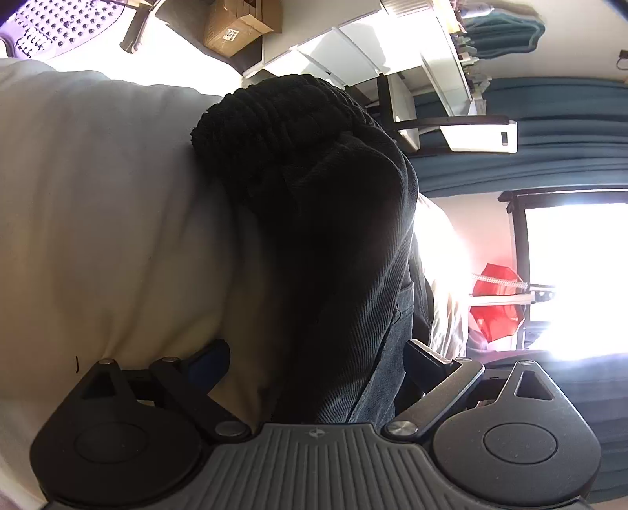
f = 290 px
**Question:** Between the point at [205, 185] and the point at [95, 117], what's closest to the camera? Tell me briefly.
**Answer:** Going with the point at [95, 117].

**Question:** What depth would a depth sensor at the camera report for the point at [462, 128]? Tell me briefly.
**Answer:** I'd say 1.075 meters.

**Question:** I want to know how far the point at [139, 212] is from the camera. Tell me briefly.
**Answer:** 0.128 meters or so.

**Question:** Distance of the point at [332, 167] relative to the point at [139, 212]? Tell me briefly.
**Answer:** Straight line: 0.099 meters.

